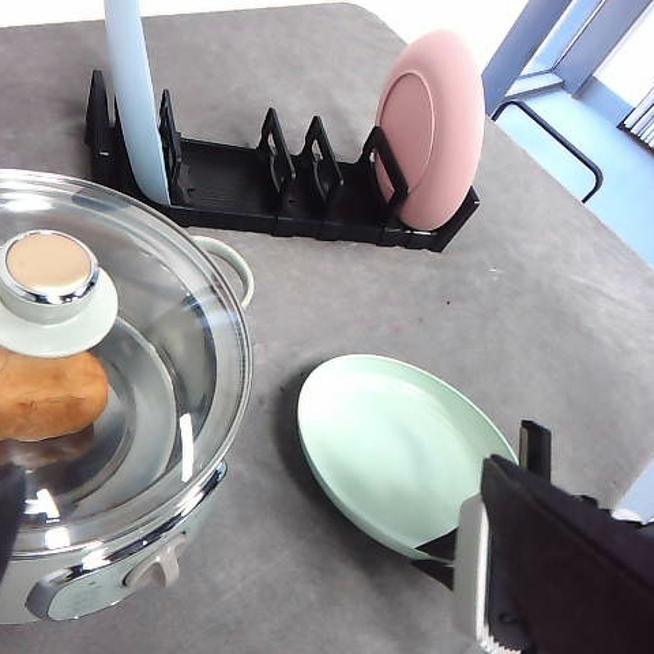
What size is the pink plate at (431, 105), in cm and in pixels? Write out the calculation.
Physical size ~ 17.6 cm
Edges: (413, 42), (456, 209)
Size in the image = sqrt((456 - 413)**2 + (209 - 42)**2) = 172 px
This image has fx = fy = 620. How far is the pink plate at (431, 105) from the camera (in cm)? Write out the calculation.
Distance from the camera = focal length * physical size / size in the image = 620 * 17.6 / 172 = 63.4 cm
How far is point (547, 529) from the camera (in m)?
0.091
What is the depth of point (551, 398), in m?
0.647
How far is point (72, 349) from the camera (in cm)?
30.3
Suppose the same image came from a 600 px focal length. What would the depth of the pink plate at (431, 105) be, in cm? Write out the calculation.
Distance from the camera = focal length * physical size / size in the image = 600 * 17.6 / 172 = 61.4 cm
